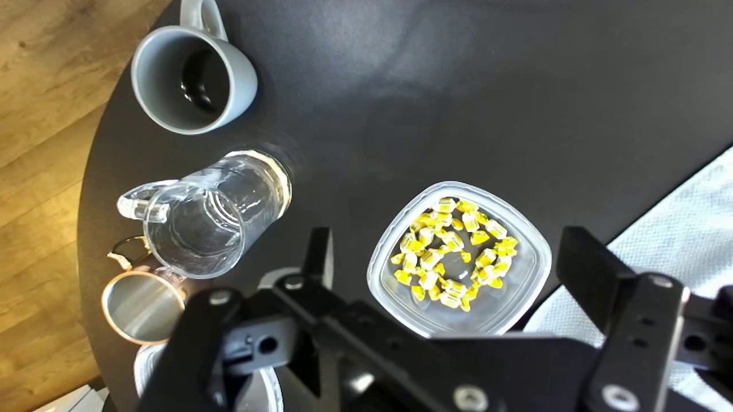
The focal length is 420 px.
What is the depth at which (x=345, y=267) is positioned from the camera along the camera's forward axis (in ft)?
1.69

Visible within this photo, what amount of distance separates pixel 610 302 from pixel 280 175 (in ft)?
1.29

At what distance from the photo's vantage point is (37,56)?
1.20m

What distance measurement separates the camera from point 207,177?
364 mm

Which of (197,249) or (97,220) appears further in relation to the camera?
(97,220)

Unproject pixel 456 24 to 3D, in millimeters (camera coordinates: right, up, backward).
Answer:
(90, 187, -431)

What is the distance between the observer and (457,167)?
0.47m

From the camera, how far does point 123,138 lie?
1.587ft

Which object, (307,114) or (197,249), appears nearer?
(197,249)

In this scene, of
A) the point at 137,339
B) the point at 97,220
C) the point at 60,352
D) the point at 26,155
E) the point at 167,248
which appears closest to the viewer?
the point at 167,248

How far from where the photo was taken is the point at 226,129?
1.559ft

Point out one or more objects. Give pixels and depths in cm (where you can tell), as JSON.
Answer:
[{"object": "grey mug", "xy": [194, 80], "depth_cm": 42.6}, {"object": "candy", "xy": [429, 260], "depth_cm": 48.6}, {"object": "glass mug", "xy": [212, 217]}, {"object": "copper mug", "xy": [143, 308], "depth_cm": 44.3}]

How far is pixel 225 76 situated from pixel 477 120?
10.65 inches

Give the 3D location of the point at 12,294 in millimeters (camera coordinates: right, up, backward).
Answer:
(-1184, -291, -1400)

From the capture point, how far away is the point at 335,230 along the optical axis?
50.3 cm

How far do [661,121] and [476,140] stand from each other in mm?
194

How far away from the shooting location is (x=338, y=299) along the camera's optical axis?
4.22 inches

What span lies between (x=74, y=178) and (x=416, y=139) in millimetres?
1258
